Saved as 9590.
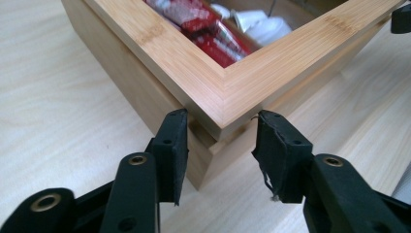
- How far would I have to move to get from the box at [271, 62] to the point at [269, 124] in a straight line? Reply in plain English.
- In the real scene, the box at [271, 62] and the point at [269, 124] are separated by 0.033 meters, point to point.
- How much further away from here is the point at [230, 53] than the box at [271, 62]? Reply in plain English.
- In this image, the point at [230, 53] is behind the box at [271, 62] by roughly 0.038 meters.
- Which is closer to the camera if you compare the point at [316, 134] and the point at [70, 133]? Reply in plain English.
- Of the point at [316, 134] and the point at [70, 133], nearest the camera position is the point at [70, 133].
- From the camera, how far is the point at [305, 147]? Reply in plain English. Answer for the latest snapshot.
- The range from the camera to the point at [305, 147] is 0.071 meters.
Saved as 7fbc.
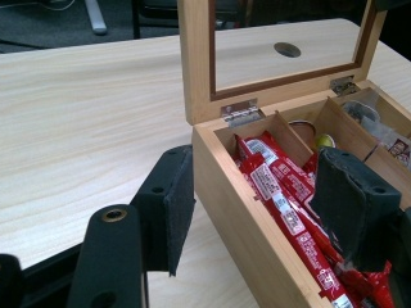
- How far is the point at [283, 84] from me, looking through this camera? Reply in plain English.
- The point at [283, 84] sits 0.256 meters from the camera.
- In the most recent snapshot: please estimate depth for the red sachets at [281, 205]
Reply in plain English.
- The camera is separated from the red sachets at [281, 205] by 0.188 meters.
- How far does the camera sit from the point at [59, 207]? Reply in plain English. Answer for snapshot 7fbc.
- The camera sees the point at [59, 207] at a depth of 0.252 meters.
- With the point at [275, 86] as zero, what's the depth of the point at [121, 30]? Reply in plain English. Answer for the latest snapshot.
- The point at [121, 30] is more remote from the camera than the point at [275, 86] by 1.361 meters.
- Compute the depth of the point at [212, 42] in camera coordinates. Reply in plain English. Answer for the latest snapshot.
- The z-distance from the camera to the point at [212, 42] is 0.206 meters.
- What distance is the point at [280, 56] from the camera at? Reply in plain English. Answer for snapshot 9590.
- The point at [280, 56] lies at roughly 0.103 meters from the camera.
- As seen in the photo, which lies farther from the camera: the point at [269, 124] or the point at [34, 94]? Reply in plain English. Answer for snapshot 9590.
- Seen from the camera, of the point at [269, 124] and the point at [34, 94] the further one is the point at [34, 94].
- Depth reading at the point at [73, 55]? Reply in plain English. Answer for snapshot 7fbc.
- The point at [73, 55] sits 0.392 meters from the camera.
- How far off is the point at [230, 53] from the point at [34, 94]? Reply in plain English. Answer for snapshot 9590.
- The distance separating the point at [34, 94] and the point at [230, 53] is roughly 0.180 meters.
